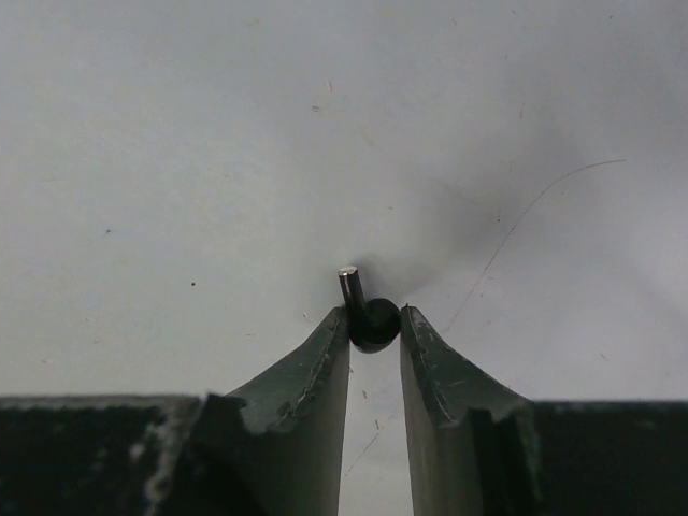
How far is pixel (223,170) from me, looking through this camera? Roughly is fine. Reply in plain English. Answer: That's 12 cm.
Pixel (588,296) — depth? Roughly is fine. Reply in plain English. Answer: Roughly 20 cm from the viewpoint.
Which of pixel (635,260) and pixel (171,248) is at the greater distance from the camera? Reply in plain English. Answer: Pixel (635,260) is more distant.
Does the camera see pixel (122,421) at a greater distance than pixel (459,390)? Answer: No.
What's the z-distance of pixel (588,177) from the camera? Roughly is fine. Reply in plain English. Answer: Estimated at 16 cm.
